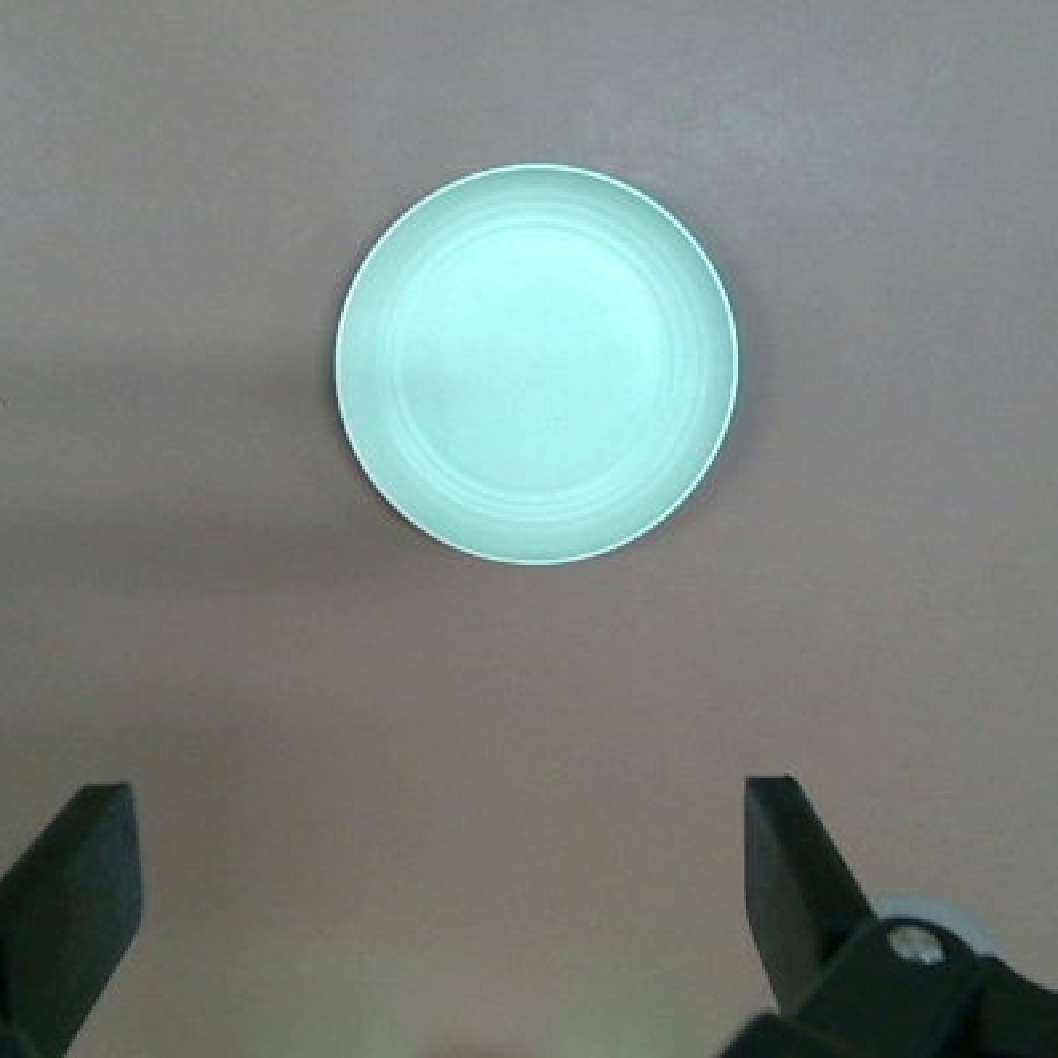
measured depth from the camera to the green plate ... 0.590 m
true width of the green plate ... 0.227 m
